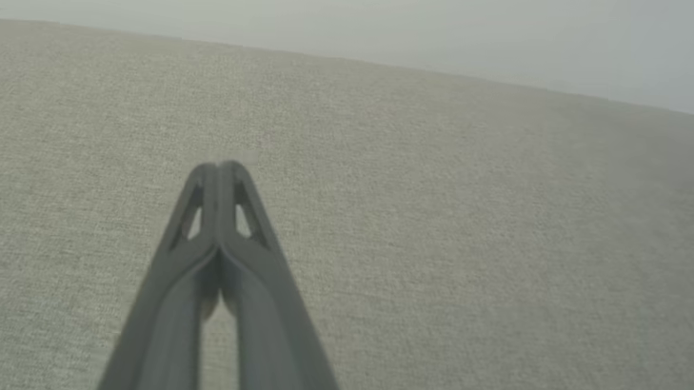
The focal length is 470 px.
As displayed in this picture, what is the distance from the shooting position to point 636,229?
35.3 centimetres

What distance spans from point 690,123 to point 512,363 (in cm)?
44.8

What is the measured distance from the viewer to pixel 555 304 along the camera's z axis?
283 millimetres

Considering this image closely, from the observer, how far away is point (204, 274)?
77 mm

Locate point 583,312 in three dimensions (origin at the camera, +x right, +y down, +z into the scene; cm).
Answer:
(12.3, 6.1, 28.5)

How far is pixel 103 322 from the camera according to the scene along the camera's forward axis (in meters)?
0.198

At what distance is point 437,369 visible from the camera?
0.774ft

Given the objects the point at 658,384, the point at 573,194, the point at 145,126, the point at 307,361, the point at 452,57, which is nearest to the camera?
the point at 307,361

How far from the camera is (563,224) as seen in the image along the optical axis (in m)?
0.337

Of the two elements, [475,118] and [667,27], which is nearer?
[475,118]

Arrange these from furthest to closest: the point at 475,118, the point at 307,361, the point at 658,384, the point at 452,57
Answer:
1. the point at 452,57
2. the point at 475,118
3. the point at 658,384
4. the point at 307,361

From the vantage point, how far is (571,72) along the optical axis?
2.500ft

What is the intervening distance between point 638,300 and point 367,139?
0.604ft

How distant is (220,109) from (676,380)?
30.7 cm

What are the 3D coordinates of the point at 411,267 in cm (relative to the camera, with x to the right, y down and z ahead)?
(3.4, 3.9, 27.3)

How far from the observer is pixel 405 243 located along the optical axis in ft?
0.937

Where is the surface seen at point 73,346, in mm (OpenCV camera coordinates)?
(-116, 67, 188)

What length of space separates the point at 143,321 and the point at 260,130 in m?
0.280

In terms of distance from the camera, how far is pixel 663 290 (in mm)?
315

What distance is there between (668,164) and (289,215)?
0.345m

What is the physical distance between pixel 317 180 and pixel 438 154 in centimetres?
10.6

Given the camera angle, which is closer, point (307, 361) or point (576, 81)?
point (307, 361)
